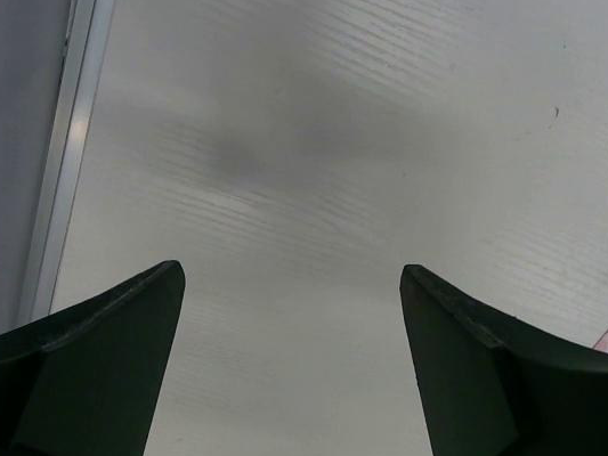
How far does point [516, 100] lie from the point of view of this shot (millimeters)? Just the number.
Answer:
195
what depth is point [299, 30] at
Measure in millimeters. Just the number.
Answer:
181
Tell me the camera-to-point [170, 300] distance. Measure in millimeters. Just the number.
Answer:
140
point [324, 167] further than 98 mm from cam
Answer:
Yes
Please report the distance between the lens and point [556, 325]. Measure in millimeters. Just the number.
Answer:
245
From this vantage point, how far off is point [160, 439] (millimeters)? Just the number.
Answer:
273
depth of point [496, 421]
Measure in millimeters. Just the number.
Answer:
76
